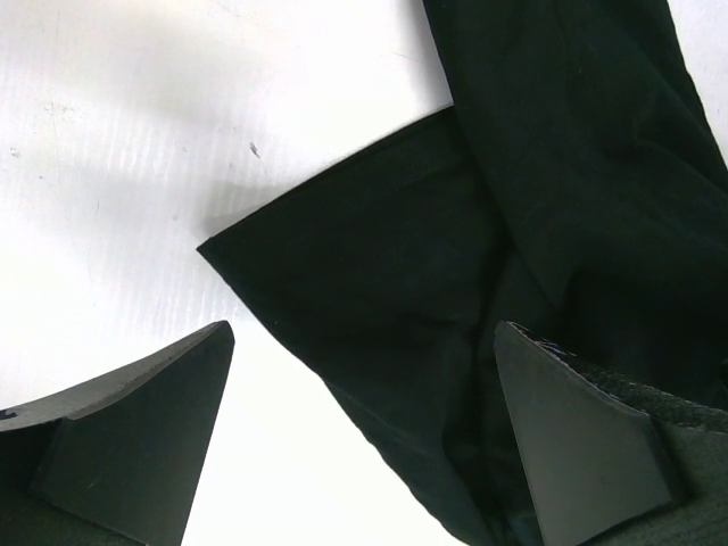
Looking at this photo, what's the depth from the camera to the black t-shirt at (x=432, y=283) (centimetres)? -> 24.3
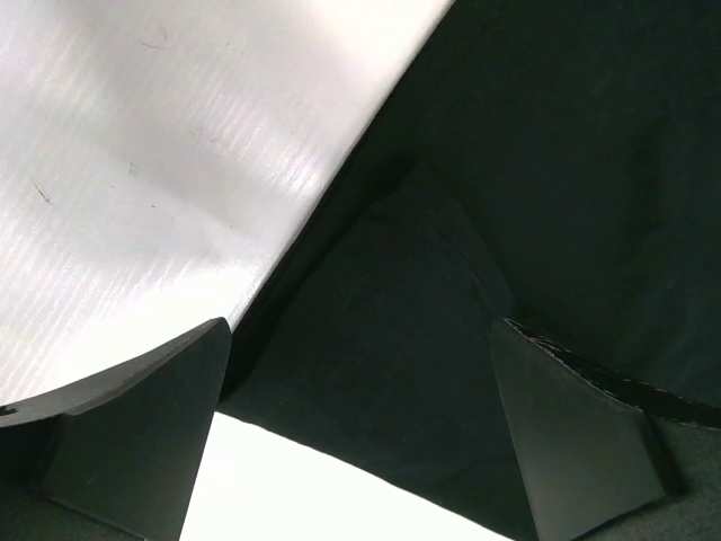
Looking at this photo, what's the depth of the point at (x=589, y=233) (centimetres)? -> 22.1
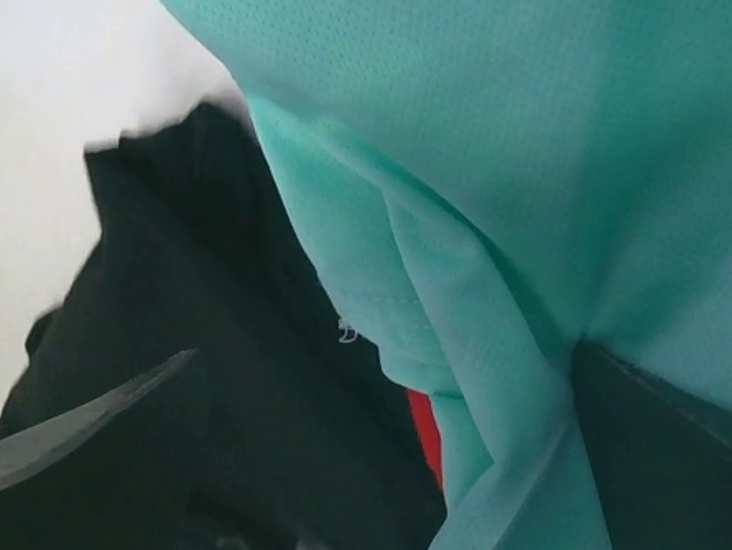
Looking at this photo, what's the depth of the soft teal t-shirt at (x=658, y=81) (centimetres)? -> 10.1
